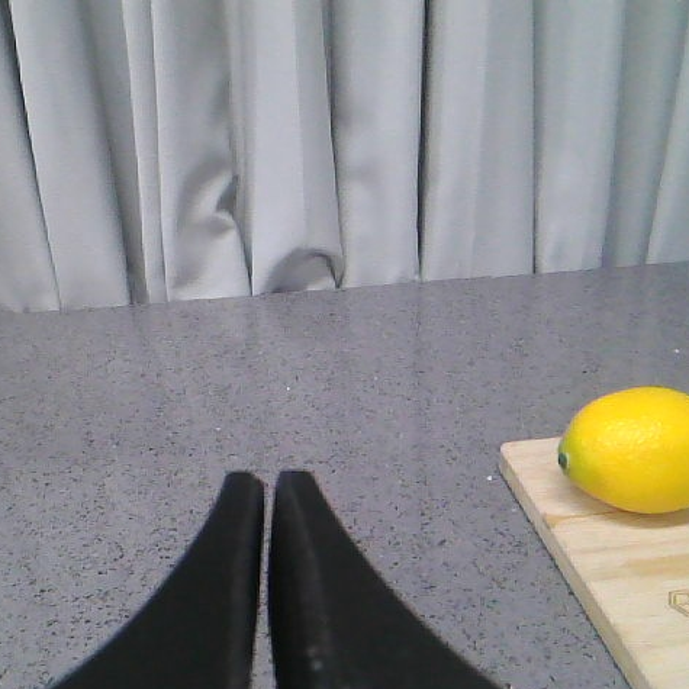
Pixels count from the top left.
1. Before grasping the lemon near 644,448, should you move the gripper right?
yes
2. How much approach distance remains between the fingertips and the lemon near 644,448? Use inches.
Roughly 8.3 inches ahead of the tips.
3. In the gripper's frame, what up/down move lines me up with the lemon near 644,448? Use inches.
It's 4.5 inches down in the gripper's frame.
